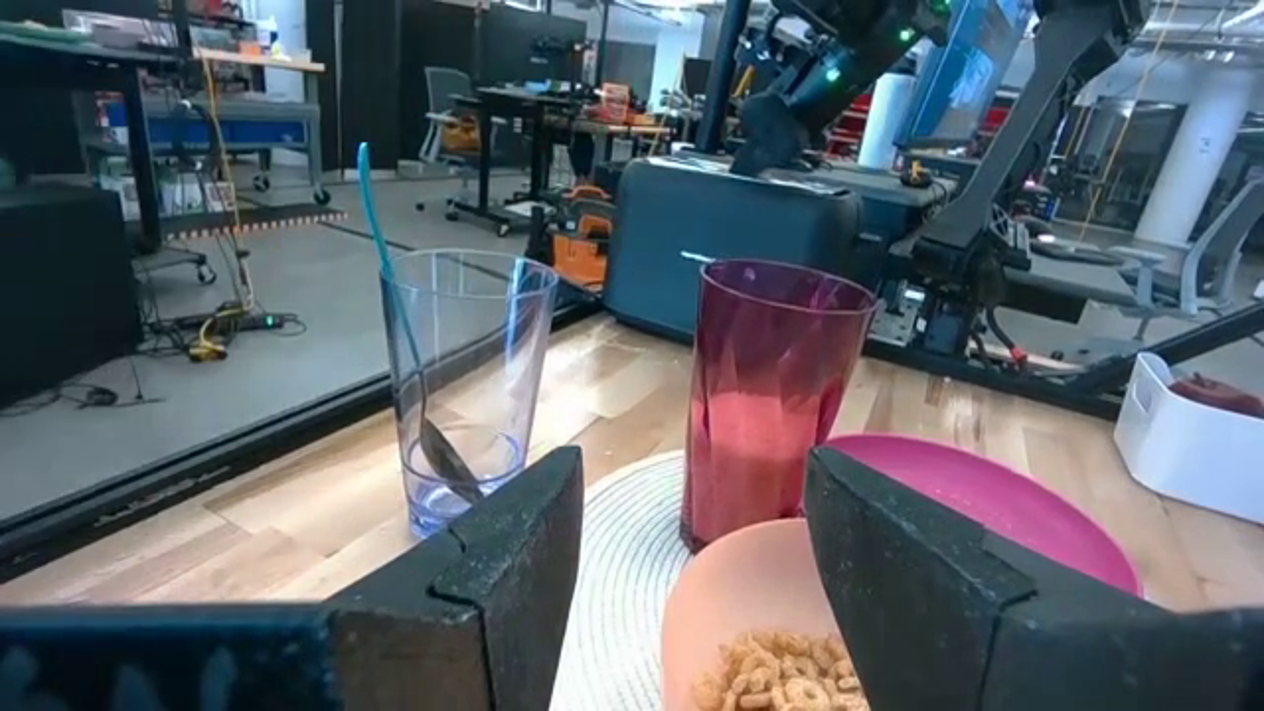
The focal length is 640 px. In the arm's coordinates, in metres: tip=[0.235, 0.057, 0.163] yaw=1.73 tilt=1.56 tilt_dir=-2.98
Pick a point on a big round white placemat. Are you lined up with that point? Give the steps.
Big round white placemat: at (634, 553)
Where the gripper would land if it went straight down: below the picture
Error right in the picture ≈ 0.013 m
Error up in the picture ≈ 0.201 m
Picture right, in the arm's axes = (cos(yaw), sin(yaw)) = (cos(1.73), sin(1.73)) = (-0.159, 0.987)
Picture up, in the arm's axes = (-sin(yaw), cos(yaw)) = (-0.987, -0.159)
Move = error right * picture right + error up * picture up = 0.013 * (-0.159, 0.987) + 0.201 * (-0.987, -0.159) = (-0.200, -0.019) m
Target = tip + move = (0.235, 0.057) + (-0.200, -0.019) = (0.035, 0.038) m
Distance to move = sqrt((-0.200)^2 + (-0.019)^2) = 0.201 m
Lined up (within 0.02 m)? 0.201 >= 0.02, so no
